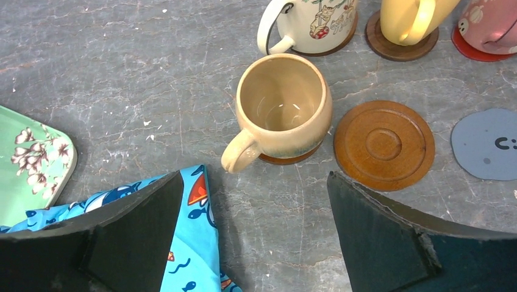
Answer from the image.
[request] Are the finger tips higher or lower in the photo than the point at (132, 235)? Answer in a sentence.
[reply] In the photo, the finger tips appear higher than the point at (132, 235).
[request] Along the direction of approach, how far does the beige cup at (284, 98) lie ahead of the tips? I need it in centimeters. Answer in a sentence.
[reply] In the pointing direction, the distance still to close between the jaws and the beige cup at (284, 98) is 17 cm.
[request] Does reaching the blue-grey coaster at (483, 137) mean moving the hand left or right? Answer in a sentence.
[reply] In the photo, the blue-grey coaster at (483, 137) is found to the right of the gripper.
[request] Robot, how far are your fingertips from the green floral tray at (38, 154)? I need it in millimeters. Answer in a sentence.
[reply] From the fingertips, the distance to the green floral tray at (38, 154) comes to 400 mm.
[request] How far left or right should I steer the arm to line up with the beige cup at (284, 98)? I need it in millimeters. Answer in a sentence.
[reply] The lateral shift required before the jaws line up with the beige cup at (284, 98) is 35 mm right.
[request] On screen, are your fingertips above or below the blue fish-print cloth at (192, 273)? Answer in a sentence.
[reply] In the photo, the fingertips are above the blue fish-print cloth at (192, 273).
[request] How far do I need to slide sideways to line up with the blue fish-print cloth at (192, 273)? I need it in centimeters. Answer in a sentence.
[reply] Measured left/right from the fingertips, the blue fish-print cloth at (192, 273) sits 6 cm left.
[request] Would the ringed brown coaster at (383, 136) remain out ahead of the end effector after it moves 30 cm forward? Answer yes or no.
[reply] No.
